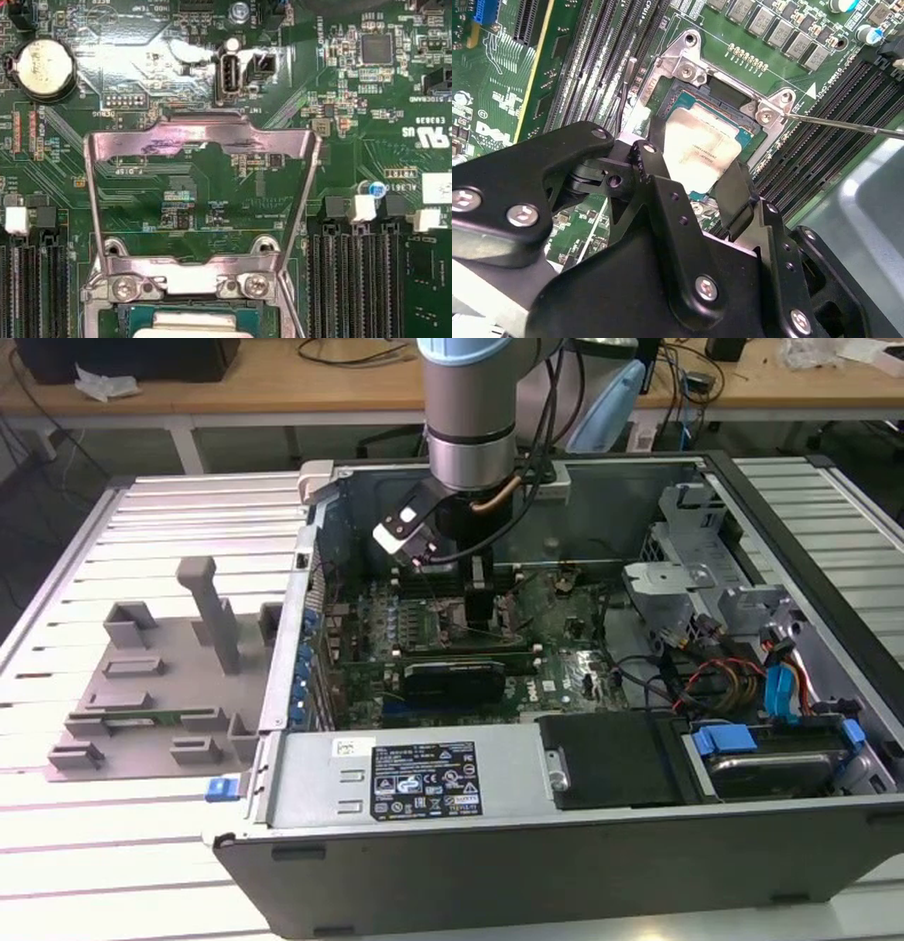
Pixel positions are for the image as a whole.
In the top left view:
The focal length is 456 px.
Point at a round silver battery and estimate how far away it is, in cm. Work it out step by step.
Pixel: (45, 69)
Endpoints: (21, 45), (69, 93)
Span in pixels = √((69 − 21)² + (93 − 45)²) = 68 px
Physical span ≈ 2.4 cm
Depth = focal length × physical span / span in pixels = 456 × 2.4 / 68 = 16.1 cm
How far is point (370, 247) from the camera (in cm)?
16.4
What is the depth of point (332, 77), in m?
0.170
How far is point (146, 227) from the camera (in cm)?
16.6
